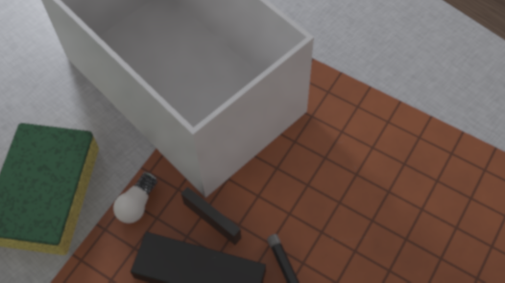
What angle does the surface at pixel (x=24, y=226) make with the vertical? 90°
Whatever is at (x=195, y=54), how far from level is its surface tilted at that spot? 0°
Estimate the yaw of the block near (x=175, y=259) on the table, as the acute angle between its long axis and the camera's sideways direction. 16°
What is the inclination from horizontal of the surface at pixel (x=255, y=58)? 90°
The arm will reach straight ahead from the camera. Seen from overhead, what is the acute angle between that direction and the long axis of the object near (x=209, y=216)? 48°
